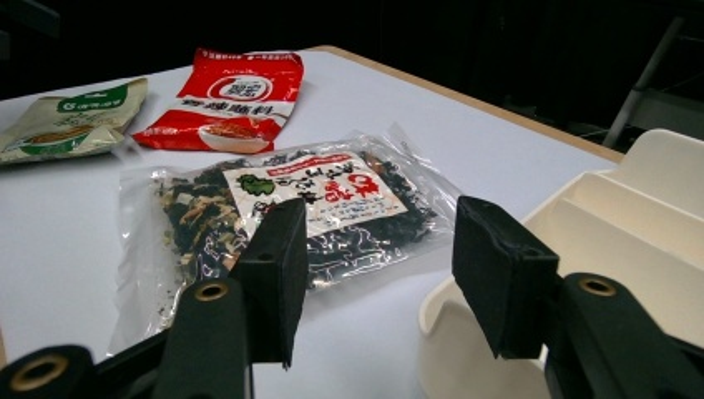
If I'm looking through this camera, how far away is point 502,228?
Answer:
3.2 inches
What distance is point 427,323 from the camera at?
Answer:
6.6 inches
Say the depth of point 263,245.
Answer:
3.0 inches
Which one's nearer, point 452,359 or point 258,113?
Answer:
Point 452,359
Next, the distance between point 530,250 and point 258,113.
Answer:
15.8 inches
